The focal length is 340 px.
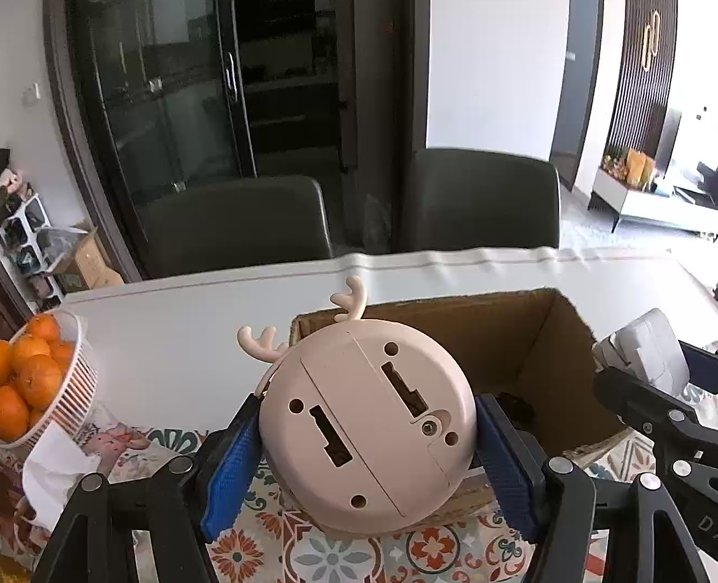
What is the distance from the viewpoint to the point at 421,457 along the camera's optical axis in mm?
89

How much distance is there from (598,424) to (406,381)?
9.01 inches

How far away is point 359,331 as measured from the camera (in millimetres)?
106

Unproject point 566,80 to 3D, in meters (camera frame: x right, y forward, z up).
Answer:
(2.218, 2.618, 2.355)

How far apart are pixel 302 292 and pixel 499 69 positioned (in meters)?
1.210

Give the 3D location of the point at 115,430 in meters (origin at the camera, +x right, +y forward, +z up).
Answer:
(-0.278, 0.283, -0.151)

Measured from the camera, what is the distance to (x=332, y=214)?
2059 mm

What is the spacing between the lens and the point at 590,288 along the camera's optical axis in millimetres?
496

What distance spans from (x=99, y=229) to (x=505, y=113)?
1959mm

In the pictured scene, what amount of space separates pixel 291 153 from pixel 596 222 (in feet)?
9.177

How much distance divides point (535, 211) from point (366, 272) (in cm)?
46.8

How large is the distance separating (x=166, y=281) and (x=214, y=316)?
16.6 cm

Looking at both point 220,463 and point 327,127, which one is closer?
point 220,463

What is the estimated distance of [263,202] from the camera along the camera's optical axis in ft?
1.870

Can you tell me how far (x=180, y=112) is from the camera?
114.3 centimetres

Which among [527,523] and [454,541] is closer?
[527,523]

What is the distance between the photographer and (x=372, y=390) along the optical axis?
0.318ft

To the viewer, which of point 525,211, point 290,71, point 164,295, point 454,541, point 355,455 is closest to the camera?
point 355,455

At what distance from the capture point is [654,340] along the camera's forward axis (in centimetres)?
10.4

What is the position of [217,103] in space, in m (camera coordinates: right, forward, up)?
(-0.587, 1.148, 0.785)

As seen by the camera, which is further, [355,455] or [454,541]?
[454,541]

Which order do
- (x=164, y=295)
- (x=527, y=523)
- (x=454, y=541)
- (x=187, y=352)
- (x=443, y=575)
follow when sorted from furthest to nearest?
(x=164, y=295), (x=187, y=352), (x=454, y=541), (x=443, y=575), (x=527, y=523)

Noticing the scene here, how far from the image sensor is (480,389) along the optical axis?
35.2cm
